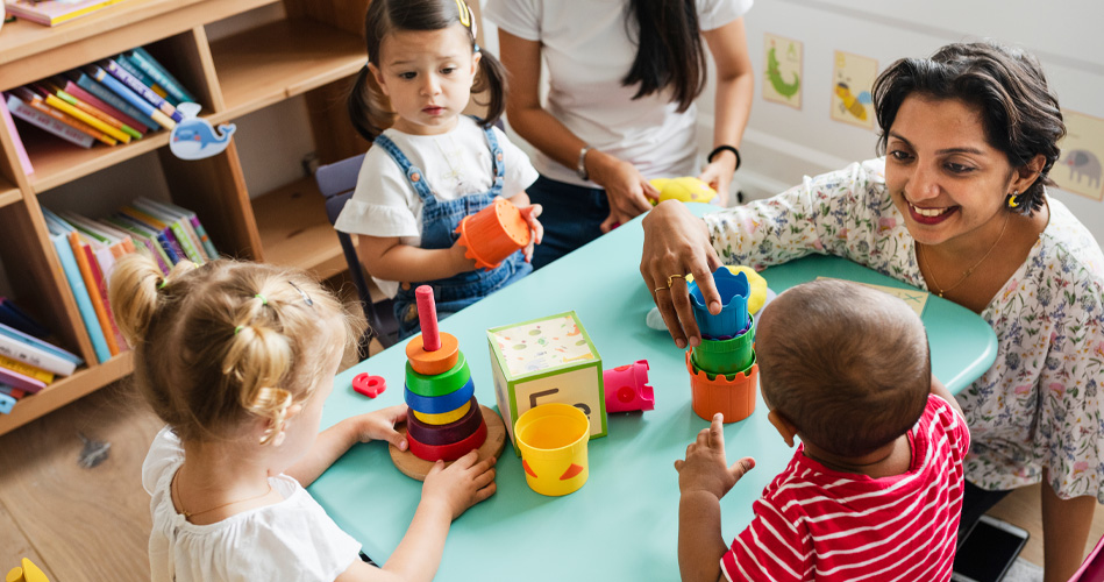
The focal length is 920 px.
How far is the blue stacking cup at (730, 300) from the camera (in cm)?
117.8
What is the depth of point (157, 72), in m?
2.25
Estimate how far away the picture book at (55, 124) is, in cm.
216.8
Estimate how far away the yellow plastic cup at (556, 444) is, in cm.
112.5
